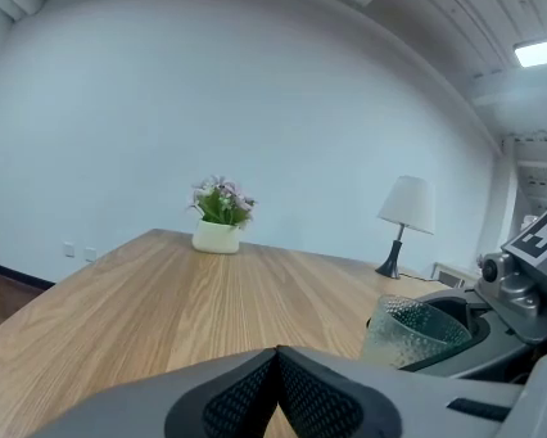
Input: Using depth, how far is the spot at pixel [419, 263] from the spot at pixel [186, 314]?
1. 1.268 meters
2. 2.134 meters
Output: 2.
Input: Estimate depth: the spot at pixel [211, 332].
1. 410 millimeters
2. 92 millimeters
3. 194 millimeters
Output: 3.
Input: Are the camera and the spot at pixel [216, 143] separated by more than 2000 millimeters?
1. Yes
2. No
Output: 2.
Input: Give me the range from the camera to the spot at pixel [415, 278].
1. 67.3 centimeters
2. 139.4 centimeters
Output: 1.
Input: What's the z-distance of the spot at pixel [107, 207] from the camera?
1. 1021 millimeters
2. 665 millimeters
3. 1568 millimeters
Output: 1.
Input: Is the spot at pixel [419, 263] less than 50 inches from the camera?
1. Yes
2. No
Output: 2.
